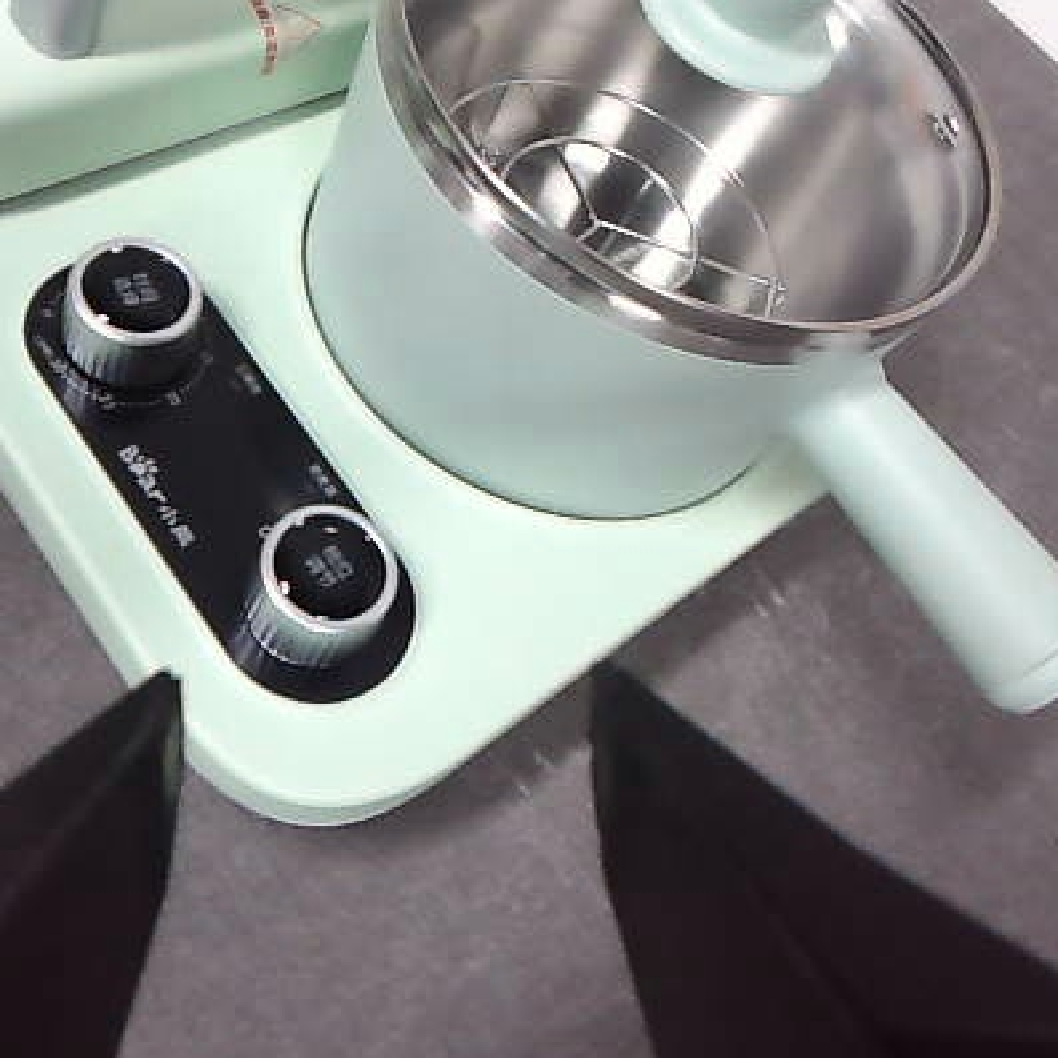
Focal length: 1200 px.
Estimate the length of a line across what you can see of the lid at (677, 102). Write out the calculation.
Physical span ≈ 15.6 cm
Endpoints: (380, 43), (991, 165)
Span in the image = √((991 − 380)² + (165 − 43)²) = 623 px
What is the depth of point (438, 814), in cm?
32.8
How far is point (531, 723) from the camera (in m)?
0.349
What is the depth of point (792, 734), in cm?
37.1
